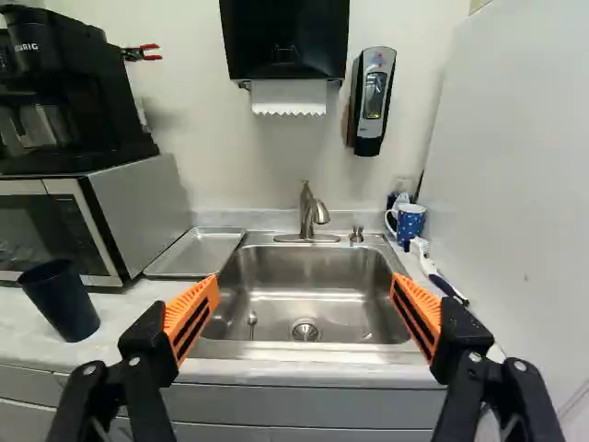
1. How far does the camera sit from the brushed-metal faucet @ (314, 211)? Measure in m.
Approximately 0.629 m.
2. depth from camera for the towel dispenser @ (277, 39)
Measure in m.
Around 0.507 m.
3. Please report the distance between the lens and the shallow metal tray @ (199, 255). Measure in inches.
30.5 in from the camera.
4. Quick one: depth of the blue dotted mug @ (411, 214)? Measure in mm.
About 738 mm from the camera.
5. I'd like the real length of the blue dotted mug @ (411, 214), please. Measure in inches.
It's 5.1 in long.
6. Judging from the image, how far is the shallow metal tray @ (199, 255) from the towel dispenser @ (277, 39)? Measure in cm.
The distance is about 67.3 cm.
